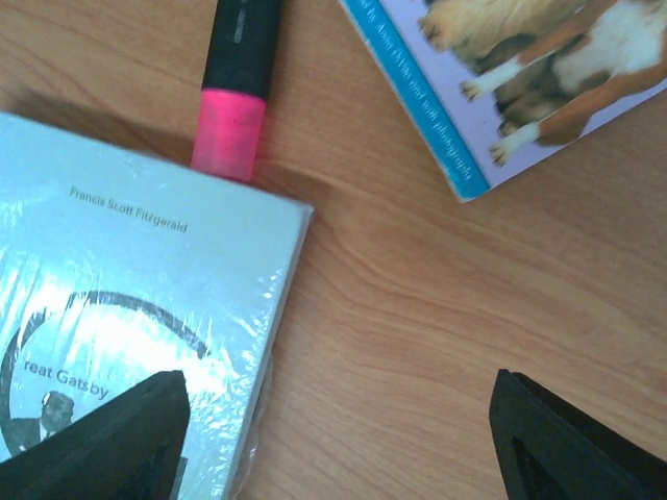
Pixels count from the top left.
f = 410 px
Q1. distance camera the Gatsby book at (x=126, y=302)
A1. 0.169 meters

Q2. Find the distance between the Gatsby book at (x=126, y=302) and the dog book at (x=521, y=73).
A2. 0.181 meters

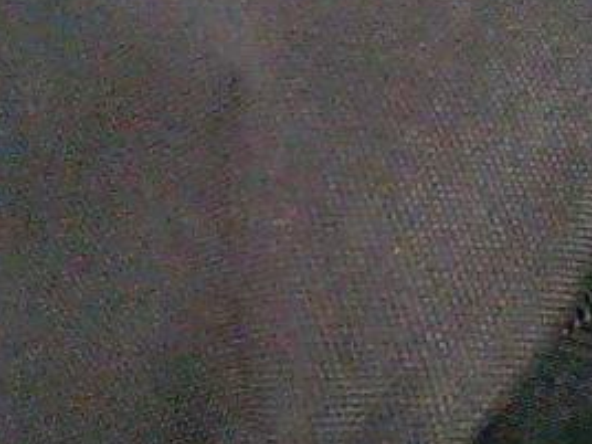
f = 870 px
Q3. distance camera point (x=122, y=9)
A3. 0.189 meters

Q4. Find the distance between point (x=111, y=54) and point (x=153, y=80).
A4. 0.013 meters

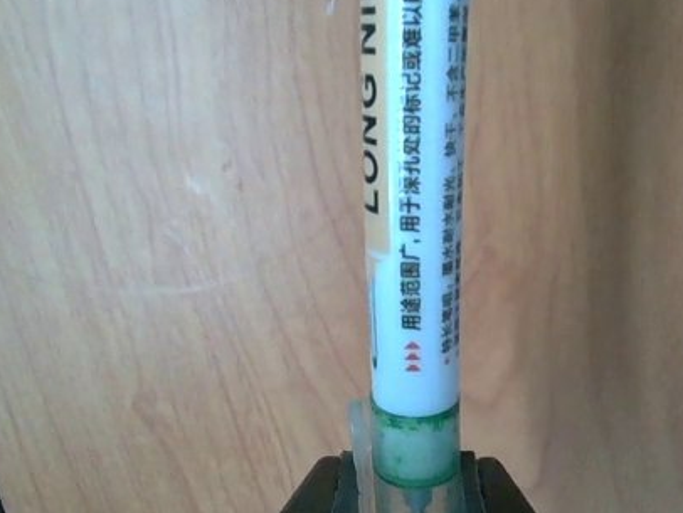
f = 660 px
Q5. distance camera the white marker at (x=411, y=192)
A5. 0.072 meters

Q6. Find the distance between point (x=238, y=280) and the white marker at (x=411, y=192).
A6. 0.096 meters

